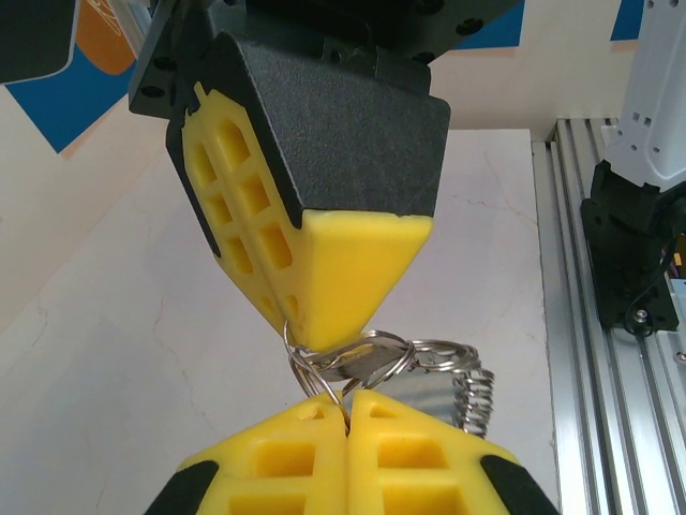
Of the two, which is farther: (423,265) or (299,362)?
(423,265)

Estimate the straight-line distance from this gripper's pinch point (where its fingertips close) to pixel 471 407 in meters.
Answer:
0.031

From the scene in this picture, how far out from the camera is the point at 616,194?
411 mm

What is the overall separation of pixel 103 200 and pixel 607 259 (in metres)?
0.765

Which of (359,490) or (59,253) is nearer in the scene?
(359,490)

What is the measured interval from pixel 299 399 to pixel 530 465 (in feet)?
0.747

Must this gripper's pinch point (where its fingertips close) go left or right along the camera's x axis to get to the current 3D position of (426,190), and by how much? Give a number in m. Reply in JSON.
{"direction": "right", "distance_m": 0.017}

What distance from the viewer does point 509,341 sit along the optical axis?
17.80 inches

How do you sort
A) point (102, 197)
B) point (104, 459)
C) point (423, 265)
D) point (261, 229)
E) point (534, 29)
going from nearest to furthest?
1. point (261, 229)
2. point (104, 459)
3. point (423, 265)
4. point (534, 29)
5. point (102, 197)

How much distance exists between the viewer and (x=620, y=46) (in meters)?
0.609

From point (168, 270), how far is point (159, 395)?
198mm

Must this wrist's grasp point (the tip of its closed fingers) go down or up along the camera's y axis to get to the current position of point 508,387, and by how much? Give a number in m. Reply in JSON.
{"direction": "down", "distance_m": 0.096}

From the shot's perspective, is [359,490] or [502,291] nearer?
[359,490]

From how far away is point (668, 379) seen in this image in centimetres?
39.9

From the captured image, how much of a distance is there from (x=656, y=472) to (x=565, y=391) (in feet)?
0.294

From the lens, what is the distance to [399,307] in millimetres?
505

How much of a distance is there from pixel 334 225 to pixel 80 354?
22.72 inches

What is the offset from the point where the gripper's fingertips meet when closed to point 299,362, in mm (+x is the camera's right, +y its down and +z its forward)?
(-12, -10, 7)

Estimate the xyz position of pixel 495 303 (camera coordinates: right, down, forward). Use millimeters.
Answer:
(176, 53, 487)

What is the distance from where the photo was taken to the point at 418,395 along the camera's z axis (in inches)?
3.93

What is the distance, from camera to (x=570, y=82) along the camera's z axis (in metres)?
0.661

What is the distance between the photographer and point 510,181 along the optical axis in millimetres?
622

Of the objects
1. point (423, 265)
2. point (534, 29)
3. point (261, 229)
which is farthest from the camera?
point (534, 29)

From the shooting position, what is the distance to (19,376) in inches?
20.66

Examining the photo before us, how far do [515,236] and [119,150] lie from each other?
68.1cm

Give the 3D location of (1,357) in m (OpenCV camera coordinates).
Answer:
(-0.450, 0.133, 0.549)

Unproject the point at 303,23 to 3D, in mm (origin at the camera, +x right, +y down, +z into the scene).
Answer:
(-9, -53, 94)
